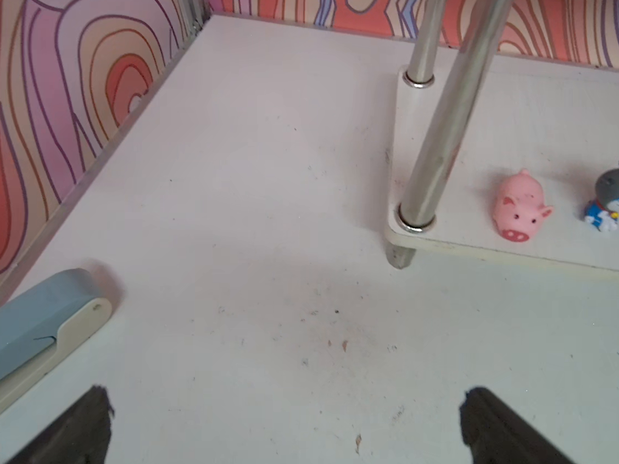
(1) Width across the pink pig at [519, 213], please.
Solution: roughly 1.7in
